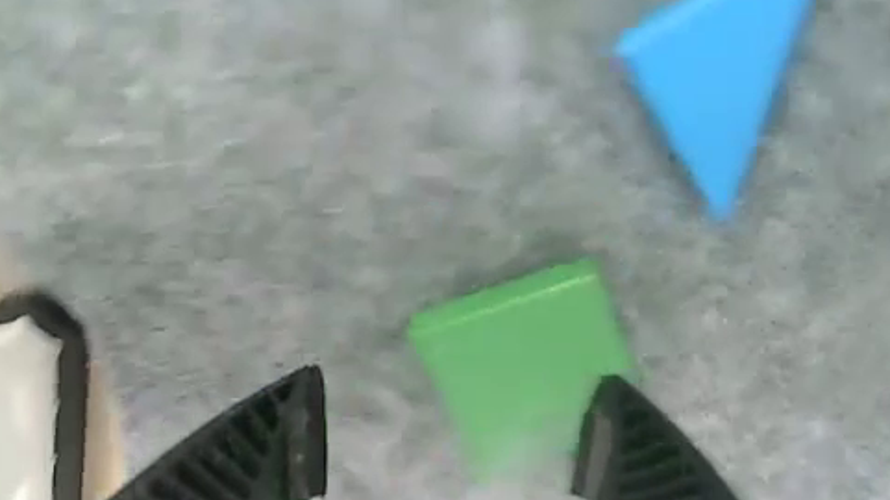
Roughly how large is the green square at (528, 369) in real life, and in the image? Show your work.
Physical span: about 3.5 cm
Endpoints: (444, 400), (623, 335)
Span in the image = sqrt((623 - 444)^2 + (400 - 335)^2) = 190 px
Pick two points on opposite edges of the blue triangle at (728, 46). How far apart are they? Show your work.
Physical span: about 2.2 cm
Endpoints: (649, 17), (784, 67)
Span in the image = sqrt((784 - 649)^2 + (67 - 17)^2) = 144 px
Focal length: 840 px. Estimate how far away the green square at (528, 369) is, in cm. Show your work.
Depth = focal length * physical span / span in the image = 840 * 3.5 / 190 = 15.5 cm
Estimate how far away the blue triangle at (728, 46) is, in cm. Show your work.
Depth = focal length * physical span / span in the image = 840 * 2.2 / 144 = 12.8 cm
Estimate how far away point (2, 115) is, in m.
0.151
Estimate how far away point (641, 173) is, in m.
0.145
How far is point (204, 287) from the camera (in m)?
0.164
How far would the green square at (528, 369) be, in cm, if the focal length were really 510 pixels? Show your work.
Depth = focal length * physical span / span in the image = 510 * 3.5 / 190 = 9.4 cm
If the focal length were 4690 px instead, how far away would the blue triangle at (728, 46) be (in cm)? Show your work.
Depth = focal length * physical span / span in the image = 4690 * 2.2 / 144 = 71.7 cm
